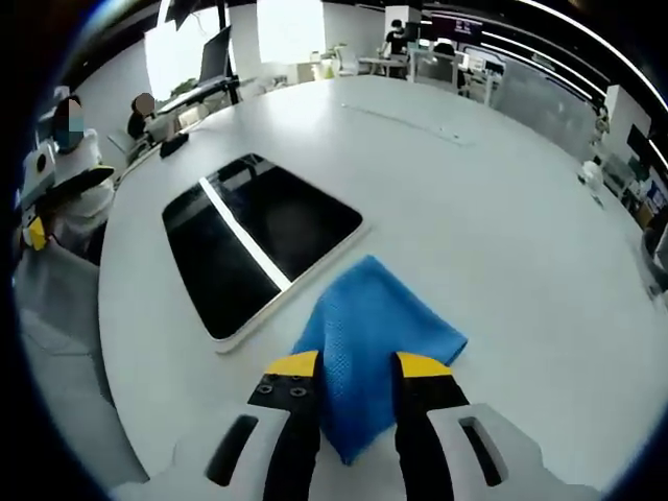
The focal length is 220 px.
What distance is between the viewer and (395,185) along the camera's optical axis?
226 millimetres

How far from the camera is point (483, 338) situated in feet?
0.420

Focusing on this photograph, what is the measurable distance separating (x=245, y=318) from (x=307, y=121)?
37.2cm

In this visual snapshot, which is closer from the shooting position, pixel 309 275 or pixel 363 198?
pixel 309 275

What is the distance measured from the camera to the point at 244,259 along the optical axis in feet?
0.541

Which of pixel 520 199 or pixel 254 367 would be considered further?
pixel 520 199

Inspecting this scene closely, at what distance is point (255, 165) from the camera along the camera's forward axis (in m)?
0.254

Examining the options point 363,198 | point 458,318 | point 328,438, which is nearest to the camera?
point 328,438

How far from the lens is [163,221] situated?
20.0 centimetres

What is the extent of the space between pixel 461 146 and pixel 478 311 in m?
0.296

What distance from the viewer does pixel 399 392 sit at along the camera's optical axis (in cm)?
8.0

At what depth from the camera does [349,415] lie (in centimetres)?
8.7

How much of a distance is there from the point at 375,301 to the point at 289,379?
67 millimetres

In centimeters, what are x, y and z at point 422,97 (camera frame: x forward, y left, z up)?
(53.2, -22.8, 49.5)

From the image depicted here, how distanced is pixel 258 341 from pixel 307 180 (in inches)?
6.69

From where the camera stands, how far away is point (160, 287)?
0.150 metres

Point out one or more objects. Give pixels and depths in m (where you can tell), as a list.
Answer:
- cloth [372, 325]: 0.118 m
- mirror [260, 236]

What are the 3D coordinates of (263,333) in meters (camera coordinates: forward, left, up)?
(0.133, 0.057, -0.052)
